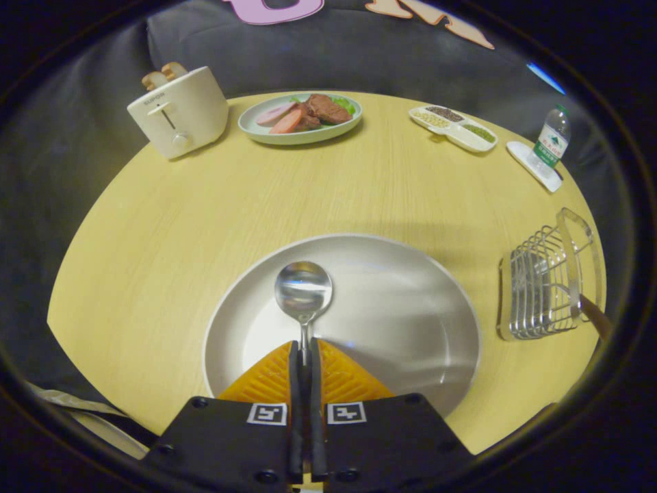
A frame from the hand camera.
If I'm looking through this camera, how far away is the metal spoon at x=303, y=291? Reply in plain English.
Around 167 mm.

Which is more close to camera, the large white plate at x=412, y=301 or the cream toaster at x=181, y=113? Reply in plain English.
The large white plate is closest.

Would you say point x=410, y=342 or point x=480, y=335 is farther from the camera? Reply in plain English.
point x=410, y=342

Depth-wise, which is further back, point x=416, y=157 or point x=427, y=285? Reply in plain English.
Point x=416, y=157 sits farther back.

